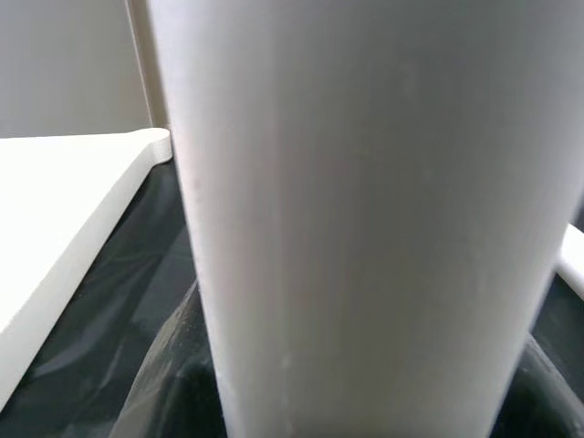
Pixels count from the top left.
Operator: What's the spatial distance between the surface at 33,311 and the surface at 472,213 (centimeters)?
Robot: Estimated: 29.0 cm.
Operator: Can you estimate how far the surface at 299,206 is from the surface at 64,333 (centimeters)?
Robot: Looks like 27.0 cm.
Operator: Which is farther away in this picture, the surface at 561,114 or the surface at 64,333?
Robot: Farther: the surface at 64,333
